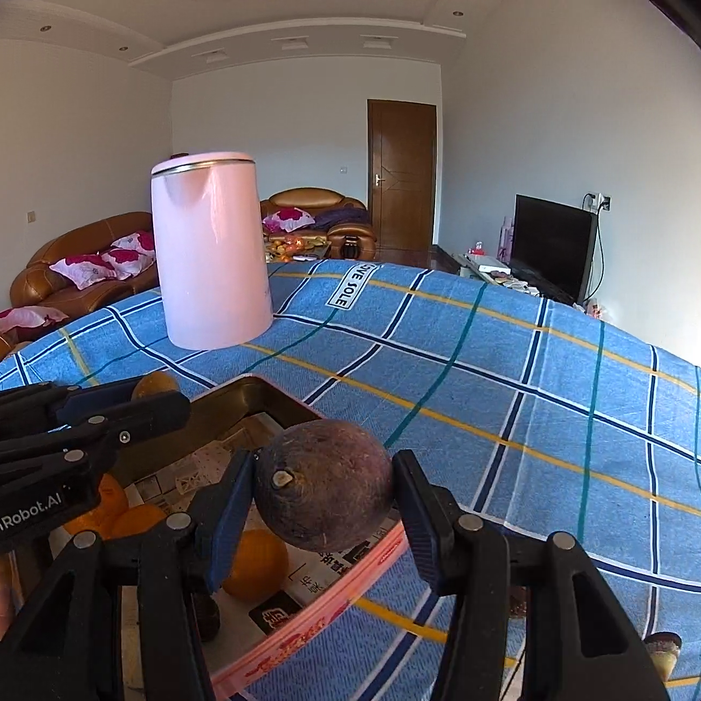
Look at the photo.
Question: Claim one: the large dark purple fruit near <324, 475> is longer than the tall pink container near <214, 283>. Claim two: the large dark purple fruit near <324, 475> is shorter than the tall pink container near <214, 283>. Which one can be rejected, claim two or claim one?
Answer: Claim one.

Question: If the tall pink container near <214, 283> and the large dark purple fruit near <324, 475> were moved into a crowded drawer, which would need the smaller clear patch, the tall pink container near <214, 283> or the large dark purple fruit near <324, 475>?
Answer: The large dark purple fruit.

